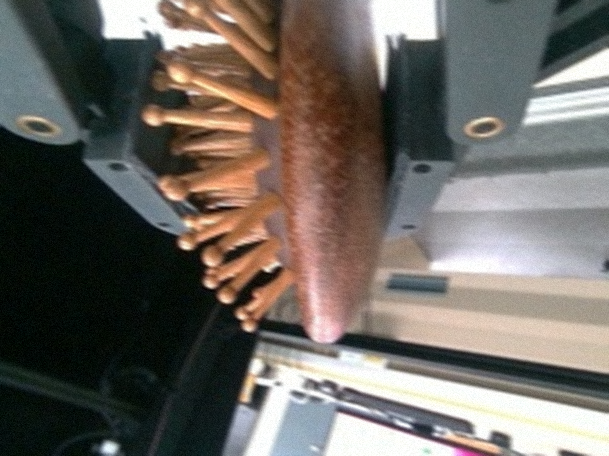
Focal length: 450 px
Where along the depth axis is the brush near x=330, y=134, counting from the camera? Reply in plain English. The camera sees the brush near x=330, y=134 at a depth of 7.0 cm.
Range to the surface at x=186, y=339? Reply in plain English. From the viewpoint of this photo, the surface at x=186, y=339 is 135.5 cm away.
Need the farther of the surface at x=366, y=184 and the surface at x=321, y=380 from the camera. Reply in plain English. Looking at the surface at x=366, y=184 and the surface at x=321, y=380, the one further back is the surface at x=321, y=380.
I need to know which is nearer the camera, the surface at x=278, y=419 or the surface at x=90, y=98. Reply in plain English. When the surface at x=278, y=419 and the surface at x=90, y=98 are compared by distance to the camera, the closer is the surface at x=90, y=98.
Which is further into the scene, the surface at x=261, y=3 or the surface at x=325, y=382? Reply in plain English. Of the two, the surface at x=261, y=3 and the surface at x=325, y=382, the farther is the surface at x=325, y=382.
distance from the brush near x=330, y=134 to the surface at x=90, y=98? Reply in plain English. The distance separating the brush near x=330, y=134 and the surface at x=90, y=98 is roughly 4.1 cm.
